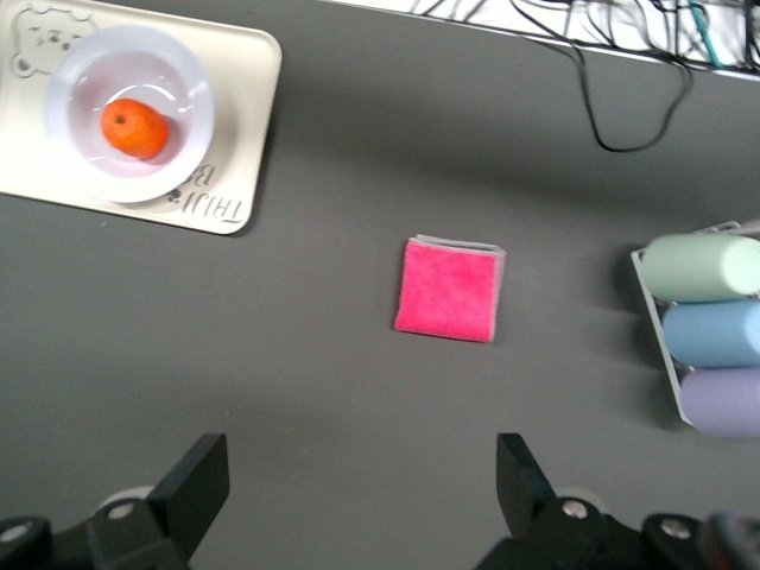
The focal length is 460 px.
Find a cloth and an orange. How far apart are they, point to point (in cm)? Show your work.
Cloth: pixel (448, 289), depth ≈ 56.6 cm
Orange: pixel (133, 128), depth ≈ 54.4 cm
Difference in the image plane ≈ 42.3 cm
Depth difference = 56.6 - 54.4 = 2.2 cm
Straight-line distance = √(difference in the image plane² + depth difference²) = √(42.3² + 2.2²) = 42.4 cm
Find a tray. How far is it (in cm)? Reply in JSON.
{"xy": [245, 95], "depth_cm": 59.2}
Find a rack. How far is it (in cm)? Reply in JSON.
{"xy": [657, 331], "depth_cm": 55.2}
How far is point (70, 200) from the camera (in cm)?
60.1
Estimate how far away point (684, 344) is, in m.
0.497
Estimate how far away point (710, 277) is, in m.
0.454
